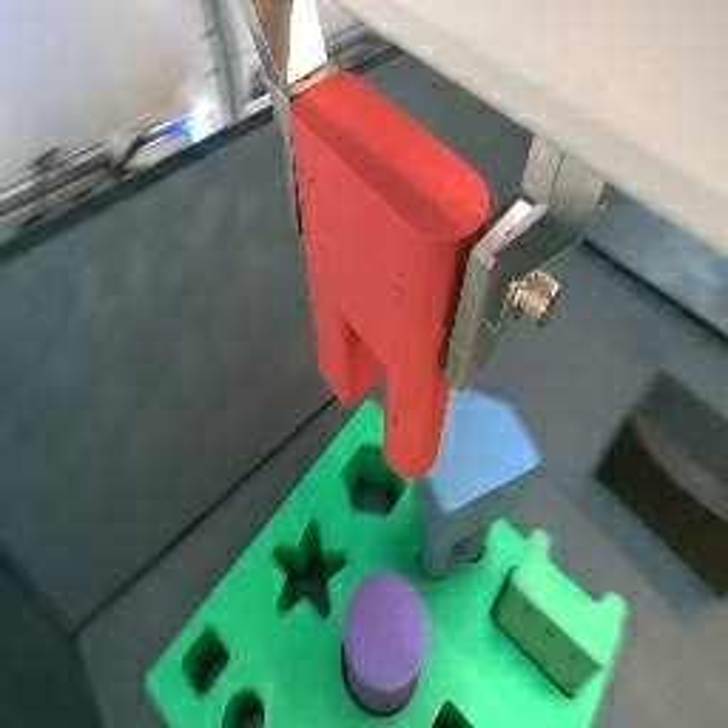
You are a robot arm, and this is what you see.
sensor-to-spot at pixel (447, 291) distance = 12cm
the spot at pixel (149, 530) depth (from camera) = 37cm
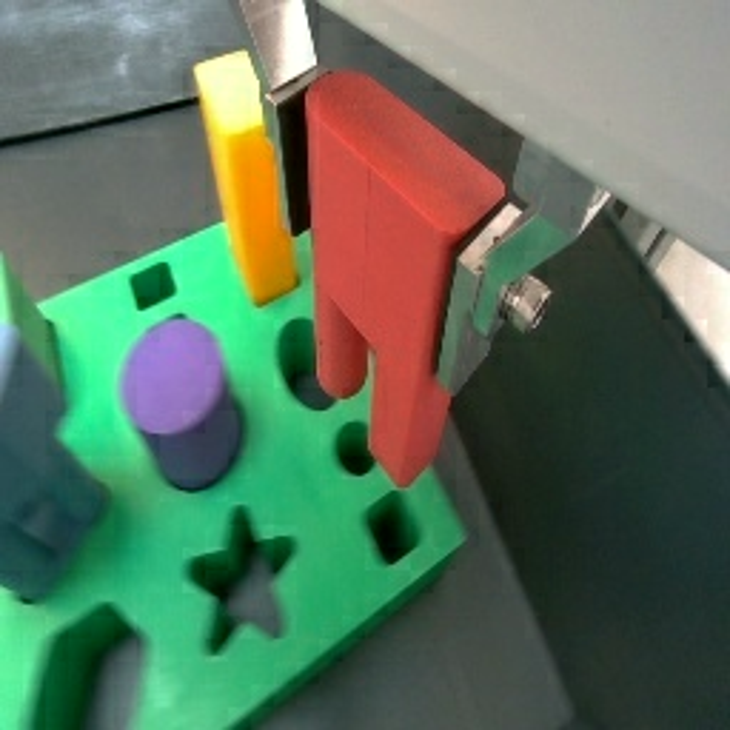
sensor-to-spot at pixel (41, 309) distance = 29cm
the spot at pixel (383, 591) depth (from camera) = 23cm
